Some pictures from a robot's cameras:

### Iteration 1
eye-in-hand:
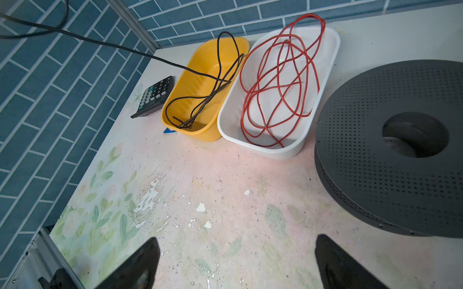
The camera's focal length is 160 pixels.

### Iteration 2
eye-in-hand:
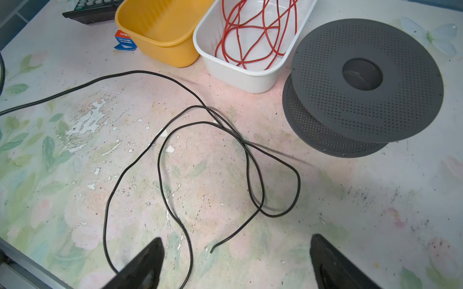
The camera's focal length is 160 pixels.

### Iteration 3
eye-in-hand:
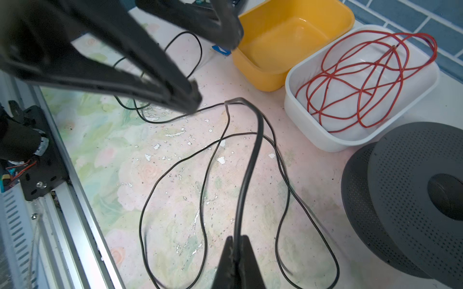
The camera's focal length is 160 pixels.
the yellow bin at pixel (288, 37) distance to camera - 399 mm
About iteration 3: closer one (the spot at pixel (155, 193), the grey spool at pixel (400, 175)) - the grey spool at pixel (400, 175)
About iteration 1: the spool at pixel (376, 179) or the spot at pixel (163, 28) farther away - the spot at pixel (163, 28)
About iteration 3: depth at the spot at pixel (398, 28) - 393 mm
